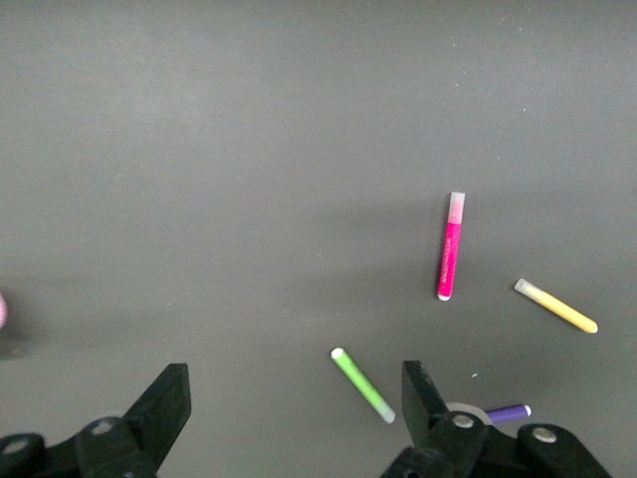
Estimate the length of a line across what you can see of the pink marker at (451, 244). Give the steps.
True span ≈ 13.1 cm
Endpoints: (443, 300), (459, 193)
Span in the image = √((459 − 443)² + (300 − 193)²) = 108 px
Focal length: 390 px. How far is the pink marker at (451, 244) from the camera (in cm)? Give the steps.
Depth = focal length × true span ÷ span in the image = 390 × 13.1 ÷ 108 = 47.3 cm
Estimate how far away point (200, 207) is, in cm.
43.3
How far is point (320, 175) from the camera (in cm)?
43.2
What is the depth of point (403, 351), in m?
0.50
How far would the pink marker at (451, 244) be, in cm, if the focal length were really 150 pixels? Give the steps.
Depth = focal length × true span ÷ span in the image = 150 × 13.1 ÷ 108 = 18.2 cm
